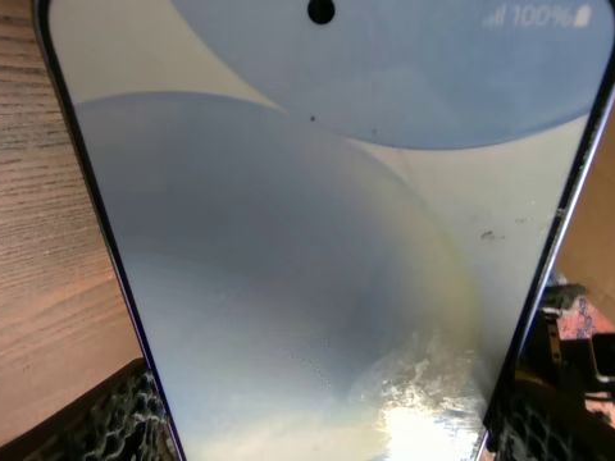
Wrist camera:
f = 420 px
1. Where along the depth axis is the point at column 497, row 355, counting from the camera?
approximately 7.5 cm
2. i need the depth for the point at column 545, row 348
approximately 38.0 cm
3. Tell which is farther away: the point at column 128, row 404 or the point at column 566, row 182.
the point at column 128, row 404
